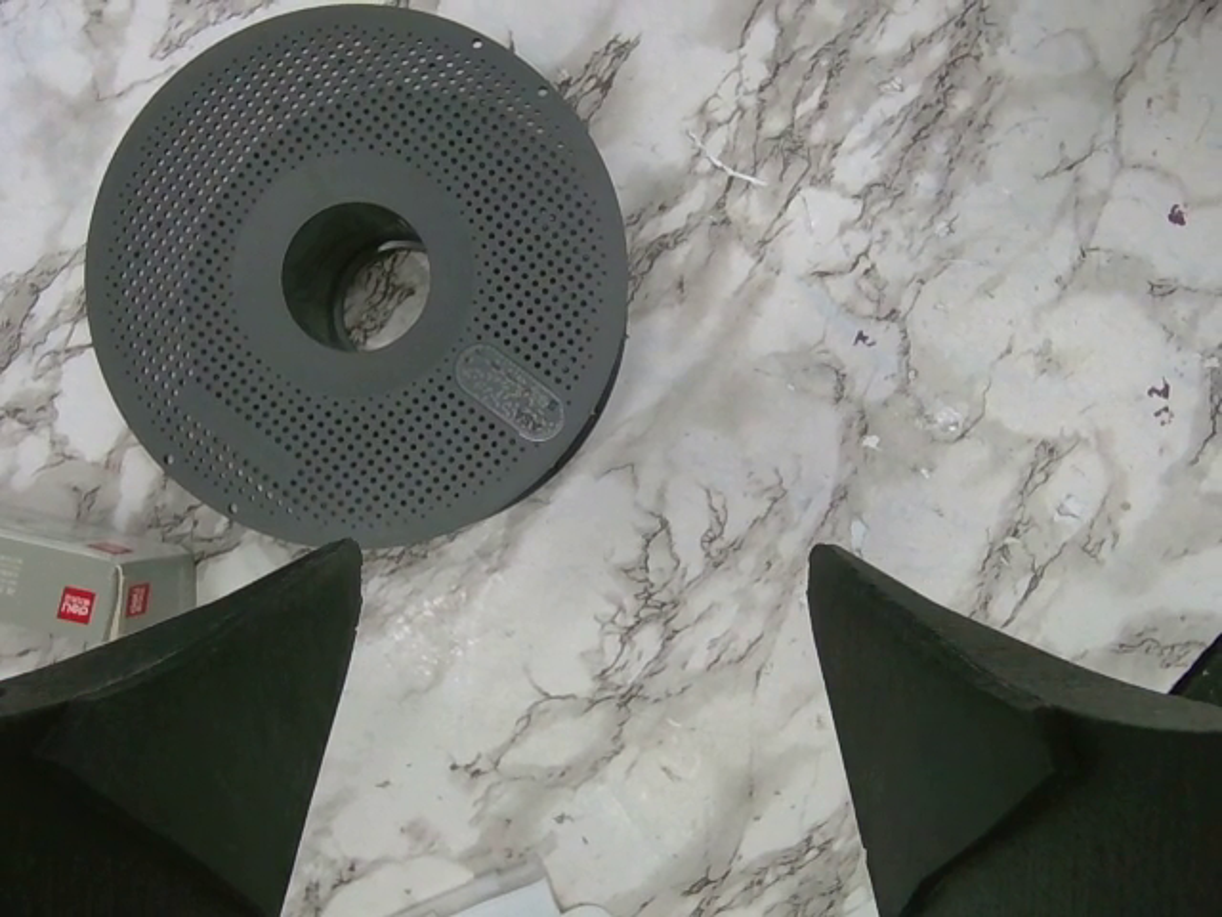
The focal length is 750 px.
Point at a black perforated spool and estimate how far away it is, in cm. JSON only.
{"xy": [388, 123], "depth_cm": 27.2}
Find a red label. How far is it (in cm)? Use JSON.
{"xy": [79, 600], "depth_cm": 28.5}
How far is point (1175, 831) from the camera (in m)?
0.06
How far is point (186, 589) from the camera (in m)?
0.33
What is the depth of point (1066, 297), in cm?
33.5
